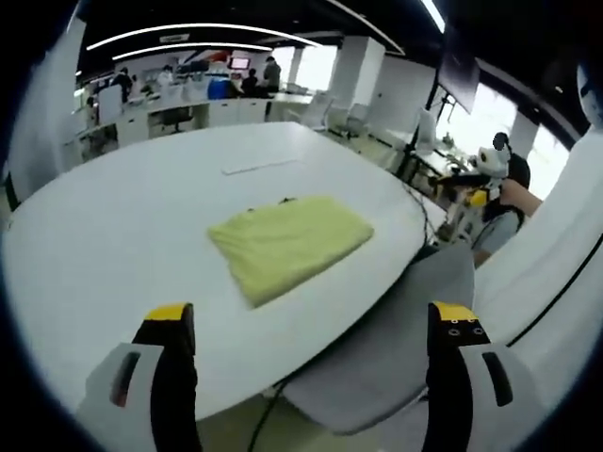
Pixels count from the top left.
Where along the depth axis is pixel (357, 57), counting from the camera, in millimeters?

3180

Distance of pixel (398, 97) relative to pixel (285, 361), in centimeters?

556.3

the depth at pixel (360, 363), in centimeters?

26.4

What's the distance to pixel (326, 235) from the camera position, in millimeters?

476

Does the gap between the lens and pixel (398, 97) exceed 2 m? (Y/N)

Y

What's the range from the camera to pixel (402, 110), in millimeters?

4075

